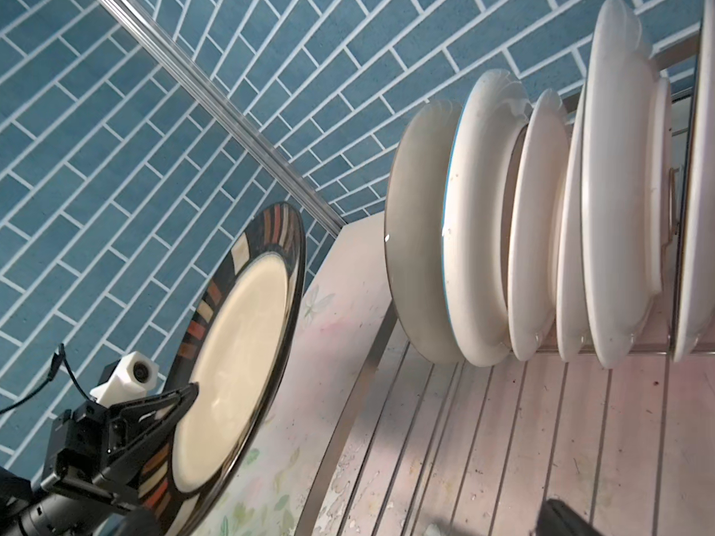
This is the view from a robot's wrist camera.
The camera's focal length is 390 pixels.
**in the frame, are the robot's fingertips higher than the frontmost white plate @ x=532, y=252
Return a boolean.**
false

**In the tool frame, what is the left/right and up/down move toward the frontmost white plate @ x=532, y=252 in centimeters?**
right 11.2 cm, then up 1.2 cm

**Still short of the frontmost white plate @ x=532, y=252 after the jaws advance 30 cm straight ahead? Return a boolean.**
false

